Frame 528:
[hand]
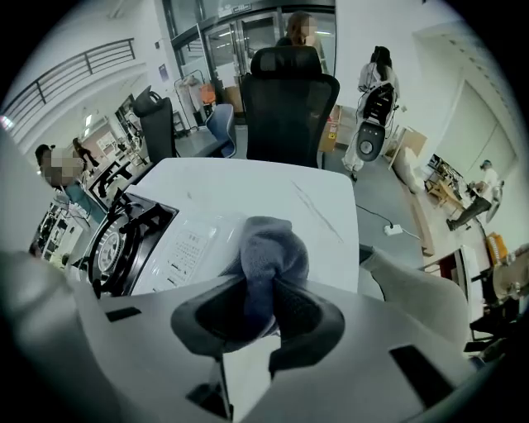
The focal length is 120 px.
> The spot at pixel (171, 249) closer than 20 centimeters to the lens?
Yep
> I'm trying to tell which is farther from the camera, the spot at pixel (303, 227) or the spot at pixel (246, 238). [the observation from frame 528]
The spot at pixel (303, 227)
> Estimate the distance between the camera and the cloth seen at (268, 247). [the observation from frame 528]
10.1 centimeters
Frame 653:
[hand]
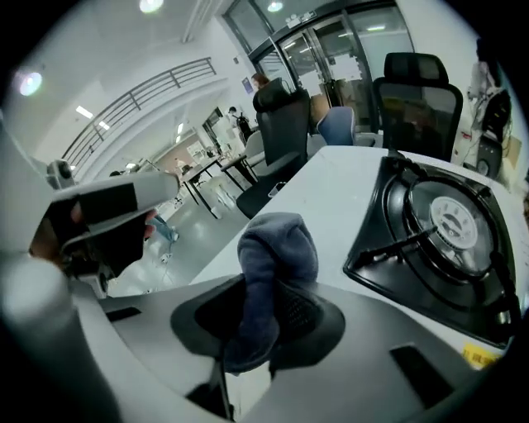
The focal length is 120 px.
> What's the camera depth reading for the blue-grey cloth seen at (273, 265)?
9.7 centimeters
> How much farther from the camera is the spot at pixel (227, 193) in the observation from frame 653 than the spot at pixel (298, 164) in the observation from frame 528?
166.8 centimeters
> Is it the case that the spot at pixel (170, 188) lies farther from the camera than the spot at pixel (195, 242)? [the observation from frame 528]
Yep
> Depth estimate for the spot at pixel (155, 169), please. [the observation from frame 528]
40.8 centimeters
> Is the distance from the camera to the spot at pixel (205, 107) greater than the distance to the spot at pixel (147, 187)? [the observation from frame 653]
Yep
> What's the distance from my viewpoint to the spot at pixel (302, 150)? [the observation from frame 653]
71.5 centimeters
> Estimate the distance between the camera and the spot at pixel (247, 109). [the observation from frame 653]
324.0 centimeters
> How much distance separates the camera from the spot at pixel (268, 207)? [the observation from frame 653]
32.4 centimeters
